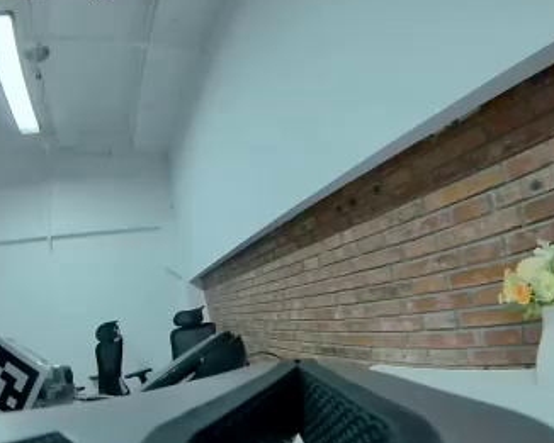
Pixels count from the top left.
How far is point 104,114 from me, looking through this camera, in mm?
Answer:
Approximately 2244 millimetres
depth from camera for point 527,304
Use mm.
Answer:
Approximately 333 millimetres
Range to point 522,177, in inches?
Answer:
Approximately 17.2 inches
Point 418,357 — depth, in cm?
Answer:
Approximately 68.7 centimetres
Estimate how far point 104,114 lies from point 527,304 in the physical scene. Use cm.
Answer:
Approximately 314.1 centimetres
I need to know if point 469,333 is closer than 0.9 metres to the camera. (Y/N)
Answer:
Y
